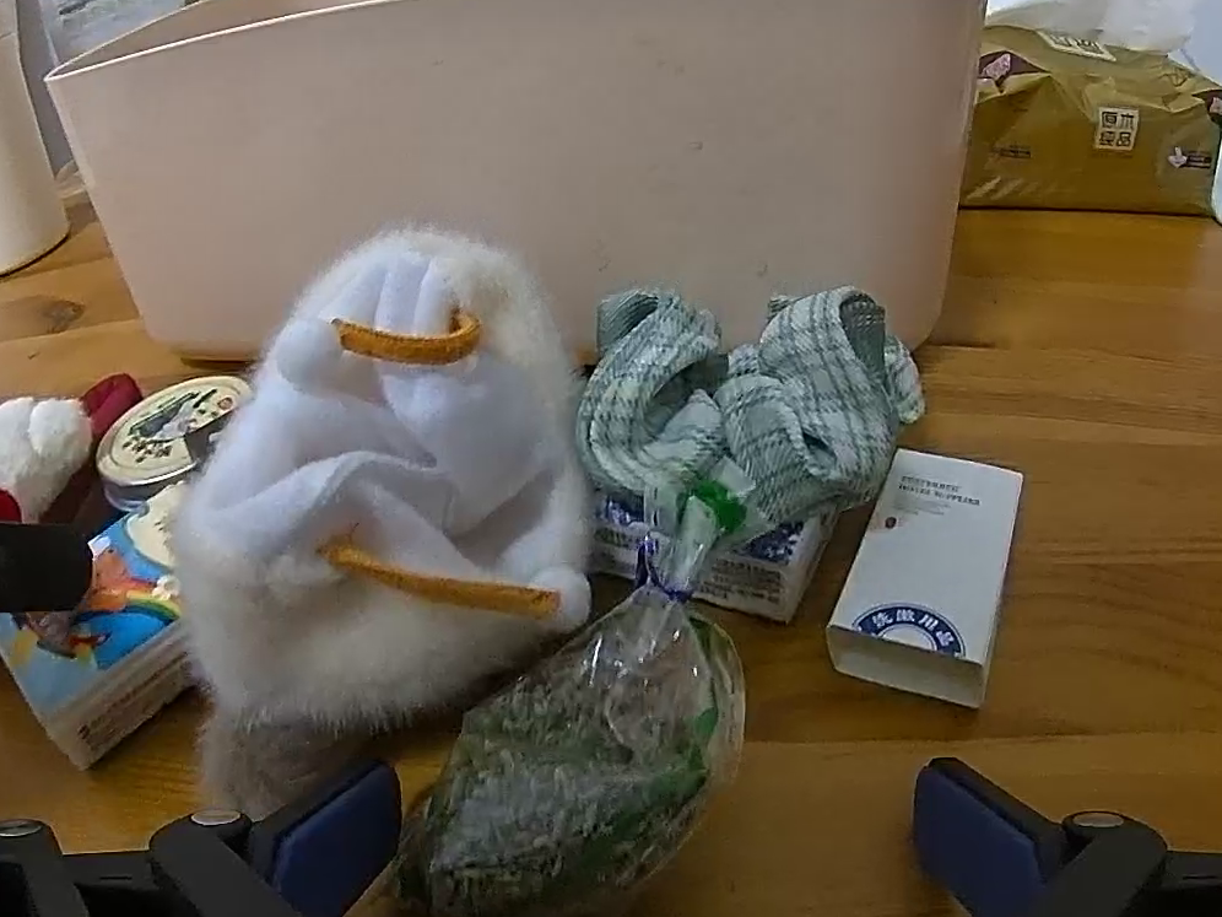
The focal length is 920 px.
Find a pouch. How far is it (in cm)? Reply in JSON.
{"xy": [396, 494], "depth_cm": 15.3}
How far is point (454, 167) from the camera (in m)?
0.222
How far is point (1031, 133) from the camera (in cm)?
32.6
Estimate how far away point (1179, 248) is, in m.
0.330
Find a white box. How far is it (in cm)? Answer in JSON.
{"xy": [930, 592], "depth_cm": 17.9}
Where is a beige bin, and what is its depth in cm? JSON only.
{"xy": [556, 138], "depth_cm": 21.1}
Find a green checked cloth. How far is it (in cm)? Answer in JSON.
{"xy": [752, 408], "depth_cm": 17.6}
